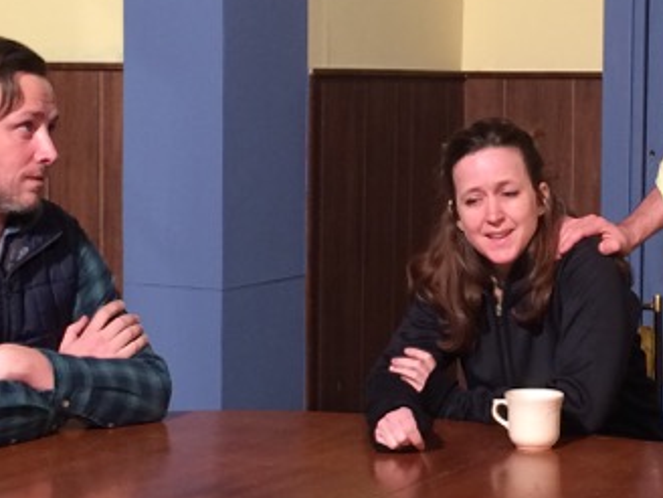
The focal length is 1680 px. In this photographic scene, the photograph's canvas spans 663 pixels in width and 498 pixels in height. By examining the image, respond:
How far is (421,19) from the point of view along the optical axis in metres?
5.10

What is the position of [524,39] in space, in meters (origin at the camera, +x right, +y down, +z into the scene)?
(0.61, -0.66, 5.29)

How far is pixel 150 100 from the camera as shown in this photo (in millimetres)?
4216

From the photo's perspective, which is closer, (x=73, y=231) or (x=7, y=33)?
(x=73, y=231)

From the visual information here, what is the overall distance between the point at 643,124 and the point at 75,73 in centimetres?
173

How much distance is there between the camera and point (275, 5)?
4.31 metres

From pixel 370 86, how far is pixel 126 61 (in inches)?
33.6

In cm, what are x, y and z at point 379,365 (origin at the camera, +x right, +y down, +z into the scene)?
(8, 19, 270)

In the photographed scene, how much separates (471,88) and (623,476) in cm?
319

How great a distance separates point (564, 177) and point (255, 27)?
4.61 ft

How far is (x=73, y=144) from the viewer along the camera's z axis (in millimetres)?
4679

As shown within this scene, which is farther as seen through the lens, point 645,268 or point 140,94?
point 645,268

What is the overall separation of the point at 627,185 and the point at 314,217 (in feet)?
3.66

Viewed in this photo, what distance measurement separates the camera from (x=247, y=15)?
13.7 feet

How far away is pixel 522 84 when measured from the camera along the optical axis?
17.4ft

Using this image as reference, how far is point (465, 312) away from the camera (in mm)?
2818

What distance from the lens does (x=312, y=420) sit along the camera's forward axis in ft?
8.99

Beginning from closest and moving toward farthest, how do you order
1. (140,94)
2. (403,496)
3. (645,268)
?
(403,496) < (140,94) < (645,268)

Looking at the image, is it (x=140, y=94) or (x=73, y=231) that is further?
(x=140, y=94)

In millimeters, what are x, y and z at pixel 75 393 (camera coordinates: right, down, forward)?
(-389, 220, 2607)

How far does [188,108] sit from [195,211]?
254 millimetres

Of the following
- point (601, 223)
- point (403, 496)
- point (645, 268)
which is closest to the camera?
point (403, 496)

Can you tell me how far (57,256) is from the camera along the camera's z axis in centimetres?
286
